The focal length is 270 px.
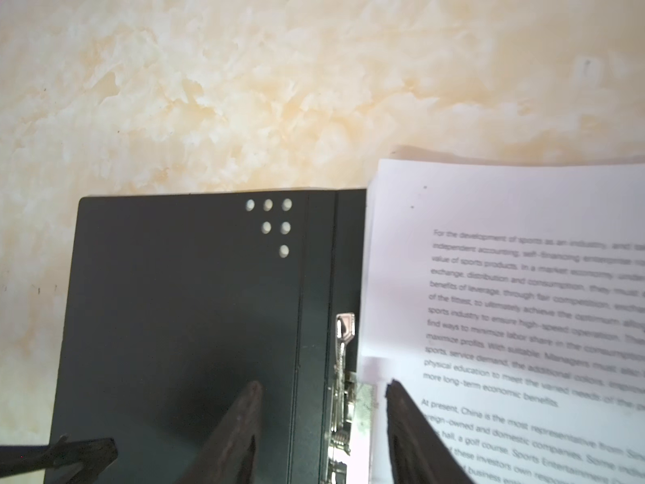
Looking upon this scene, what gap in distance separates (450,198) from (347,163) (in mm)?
65

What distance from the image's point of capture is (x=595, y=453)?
11.9cm

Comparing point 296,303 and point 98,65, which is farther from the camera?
point 98,65

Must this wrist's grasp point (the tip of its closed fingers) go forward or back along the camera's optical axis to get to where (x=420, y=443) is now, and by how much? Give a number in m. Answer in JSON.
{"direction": "back", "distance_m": 0.028}

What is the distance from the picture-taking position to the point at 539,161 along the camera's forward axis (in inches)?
5.53

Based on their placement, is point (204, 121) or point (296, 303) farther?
point (204, 121)

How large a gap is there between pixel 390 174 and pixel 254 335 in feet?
0.427

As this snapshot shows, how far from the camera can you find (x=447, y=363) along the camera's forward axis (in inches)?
5.60

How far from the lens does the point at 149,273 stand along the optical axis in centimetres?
22.0

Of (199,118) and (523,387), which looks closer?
(523,387)

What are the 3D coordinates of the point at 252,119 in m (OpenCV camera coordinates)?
(-0.053, -0.086, 0.204)

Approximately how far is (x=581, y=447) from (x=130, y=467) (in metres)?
0.288

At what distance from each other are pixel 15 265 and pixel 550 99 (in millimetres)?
476

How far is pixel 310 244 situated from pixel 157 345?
0.145 m

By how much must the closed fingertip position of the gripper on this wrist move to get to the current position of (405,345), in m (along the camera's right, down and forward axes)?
(0.047, 0.003, 0.055)

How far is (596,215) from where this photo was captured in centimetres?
12.9

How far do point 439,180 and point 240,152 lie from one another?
0.141 meters

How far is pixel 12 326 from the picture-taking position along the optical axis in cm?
27.7

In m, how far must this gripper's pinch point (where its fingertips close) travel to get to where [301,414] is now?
0.088

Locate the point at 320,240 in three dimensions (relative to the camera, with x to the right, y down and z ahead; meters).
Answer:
(-0.001, -0.001, 0.174)

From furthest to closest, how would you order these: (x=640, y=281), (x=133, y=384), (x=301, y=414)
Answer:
(x=133, y=384) → (x=301, y=414) → (x=640, y=281)

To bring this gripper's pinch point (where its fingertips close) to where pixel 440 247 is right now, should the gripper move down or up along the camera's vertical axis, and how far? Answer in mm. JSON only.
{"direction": "up", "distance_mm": 48}

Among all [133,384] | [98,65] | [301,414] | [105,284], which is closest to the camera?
[301,414]

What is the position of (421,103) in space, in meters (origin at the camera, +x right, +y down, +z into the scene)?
(0.059, -0.078, 0.164)

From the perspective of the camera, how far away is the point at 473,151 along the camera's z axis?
15.1 cm

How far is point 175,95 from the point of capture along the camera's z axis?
0.233 meters

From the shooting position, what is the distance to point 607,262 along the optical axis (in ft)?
0.409
